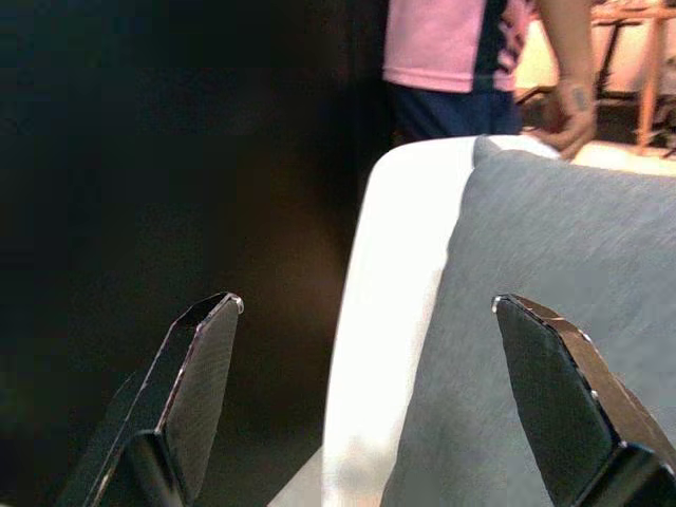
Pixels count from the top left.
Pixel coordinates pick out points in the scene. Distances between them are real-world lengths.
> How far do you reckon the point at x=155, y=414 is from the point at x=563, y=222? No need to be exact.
28 cm
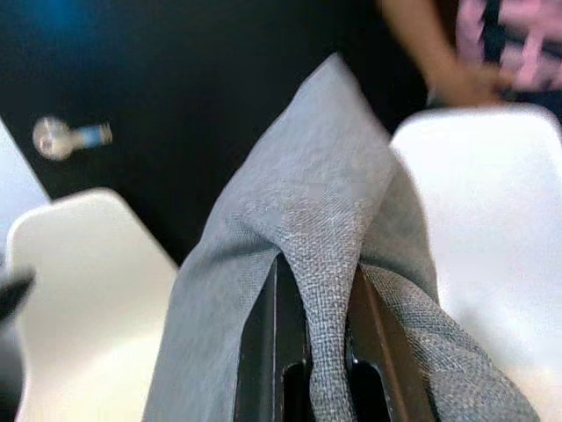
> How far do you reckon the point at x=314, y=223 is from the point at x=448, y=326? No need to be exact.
4 cm
